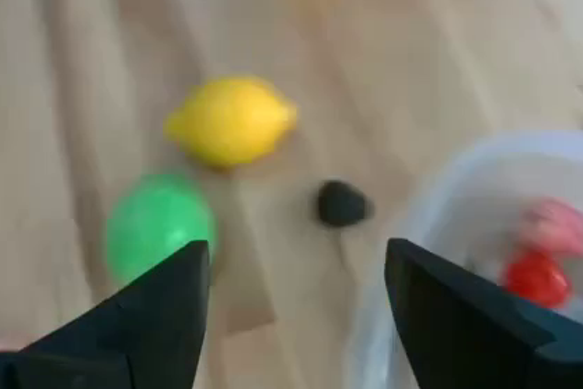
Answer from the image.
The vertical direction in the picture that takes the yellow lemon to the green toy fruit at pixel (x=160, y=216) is down.
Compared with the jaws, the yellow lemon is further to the left in the image.
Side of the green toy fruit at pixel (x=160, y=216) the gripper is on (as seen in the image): right
